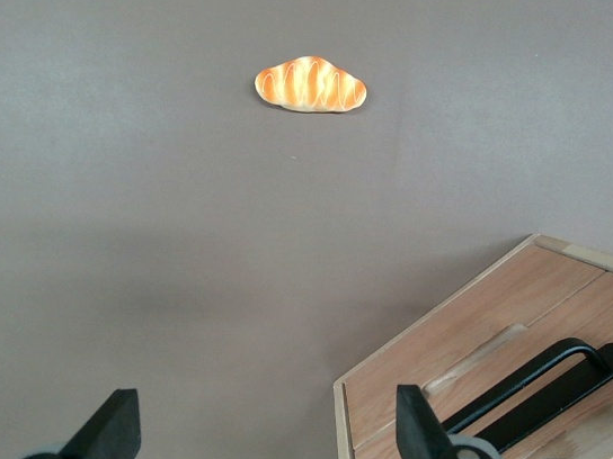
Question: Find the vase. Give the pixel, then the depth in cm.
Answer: I can't see the vase here.

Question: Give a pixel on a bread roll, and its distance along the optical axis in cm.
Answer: (310, 84), 51.9 cm

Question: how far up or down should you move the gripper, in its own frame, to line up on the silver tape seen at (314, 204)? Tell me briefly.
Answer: I can't tell, because I don't see any silver tape.

